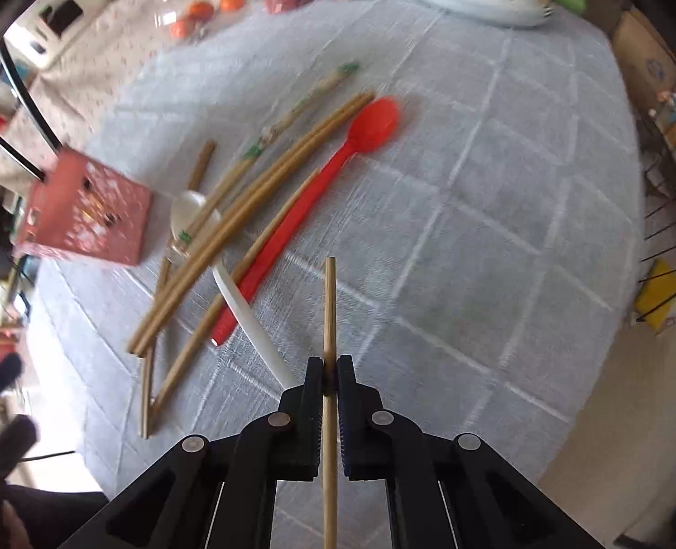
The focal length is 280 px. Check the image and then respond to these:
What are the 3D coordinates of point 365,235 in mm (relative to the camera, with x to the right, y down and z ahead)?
(15, -21, 149)

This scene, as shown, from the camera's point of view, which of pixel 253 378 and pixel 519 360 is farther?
pixel 253 378

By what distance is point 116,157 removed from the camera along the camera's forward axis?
0.222 metres

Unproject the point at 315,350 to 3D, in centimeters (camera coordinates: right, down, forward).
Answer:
(-1.2, 4.0, 14.3)

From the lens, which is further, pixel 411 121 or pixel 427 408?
pixel 411 121

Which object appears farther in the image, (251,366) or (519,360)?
(251,366)

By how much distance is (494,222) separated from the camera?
135 mm

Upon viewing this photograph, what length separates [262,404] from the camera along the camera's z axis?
0.144 meters

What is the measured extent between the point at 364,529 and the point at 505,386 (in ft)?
0.395

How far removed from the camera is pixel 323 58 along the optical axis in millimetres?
180

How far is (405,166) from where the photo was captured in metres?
0.151

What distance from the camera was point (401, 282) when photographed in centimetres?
14.0

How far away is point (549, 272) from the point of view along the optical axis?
0.123m

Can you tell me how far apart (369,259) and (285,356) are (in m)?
0.069

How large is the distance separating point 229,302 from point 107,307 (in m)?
0.155

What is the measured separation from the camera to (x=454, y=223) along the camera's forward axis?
140 millimetres

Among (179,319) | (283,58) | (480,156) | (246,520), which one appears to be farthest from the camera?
(283,58)

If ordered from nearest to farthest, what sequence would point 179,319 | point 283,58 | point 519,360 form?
point 519,360 → point 179,319 → point 283,58

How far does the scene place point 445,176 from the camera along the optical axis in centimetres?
14.5

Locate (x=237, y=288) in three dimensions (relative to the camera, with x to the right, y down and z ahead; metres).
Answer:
(-0.059, 0.008, 0.157)

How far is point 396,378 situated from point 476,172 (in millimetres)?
124

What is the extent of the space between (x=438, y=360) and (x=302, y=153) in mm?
144

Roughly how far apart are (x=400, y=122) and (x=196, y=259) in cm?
15.8
